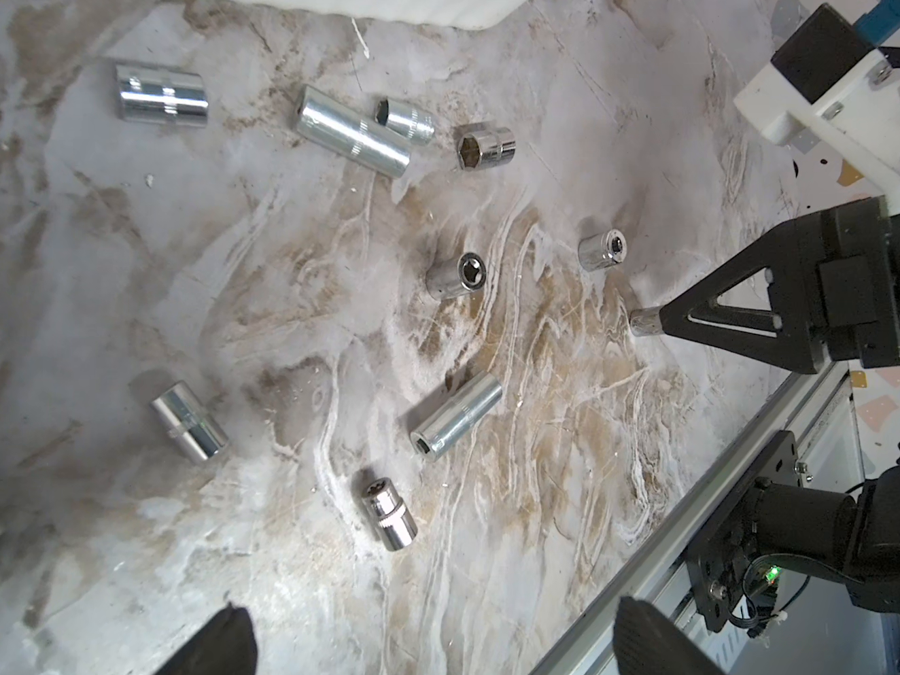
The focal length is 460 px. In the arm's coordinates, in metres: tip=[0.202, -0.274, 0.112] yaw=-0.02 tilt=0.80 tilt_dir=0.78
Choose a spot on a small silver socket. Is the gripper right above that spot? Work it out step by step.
Small silver socket: at (382, 499)
Spot straight below the gripper: (283, 524)
Gap right in the picture ≈ 0.037 m
Gap up in the picture ≈ 0.007 m
Picture right, in the arm's axes = (cos(yaw), sin(yaw)) = (cos(-0.02), sin(-0.02)) = (1.000, -0.020)
Picture up, in the arm's axes = (-sin(yaw), cos(yaw)) = (0.020, 1.000)
Move = gap right × picture right + gap up × picture up = 0.037 × (1.000, -0.020) + 0.007 × (0.020, 1.000) = (0.037, 0.006) m
Goal = tip + move = (0.202, -0.274) + (0.037, 0.006) = (0.239, -0.268) m
Length of the move = √(0.037² + 0.006²) = 0.037 m
Lined up (within 0.02 m)? 0.037 ≥ 0.02, so no
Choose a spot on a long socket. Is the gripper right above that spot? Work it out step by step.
Long socket: at (436, 434)
Spot straight below the gripper: (283, 524)
Gap right in the picture ≈ 0.061 m
Gap up in the picture ≈ 0.031 m
Picture right, in the arm's axes = (cos(yaw), sin(yaw)) = (cos(-0.02), sin(-0.02)) = (1.000, -0.020)
Picture up, in the arm's axes = (-sin(yaw), cos(yaw)) = (0.020, 1.000)
Move = gap right × picture right + gap up × picture up = 0.061 × (1.000, -0.020) + 0.031 × (0.020, 1.000) = (0.062, 0.030) m
Goal = tip + move = (0.202, -0.274) + (0.062, 0.030) = (0.264, -0.244) m
Length of the move = √(0.062² + 0.030²) = 0.069 m
Lined up (within 0.02 m)? 0.069 ≥ 0.02, so no
